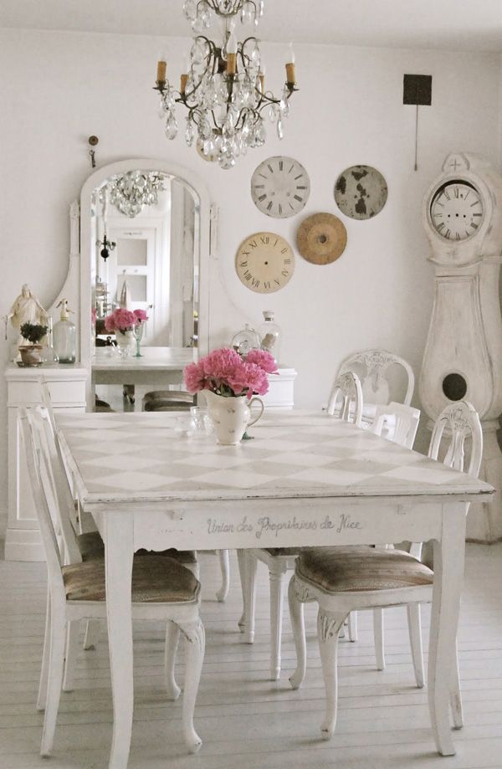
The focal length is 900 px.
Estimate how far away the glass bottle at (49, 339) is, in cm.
469.1
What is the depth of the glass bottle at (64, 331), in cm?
458.6
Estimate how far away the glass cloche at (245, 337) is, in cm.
476.6
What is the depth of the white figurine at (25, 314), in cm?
450.0
